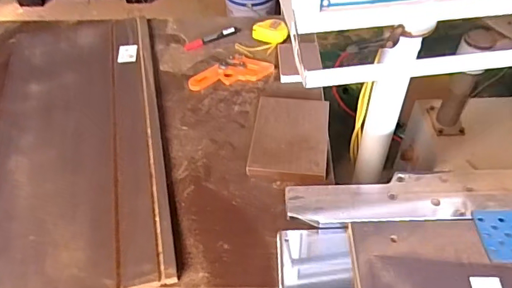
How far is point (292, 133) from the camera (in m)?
0.828
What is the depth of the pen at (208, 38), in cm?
106.4
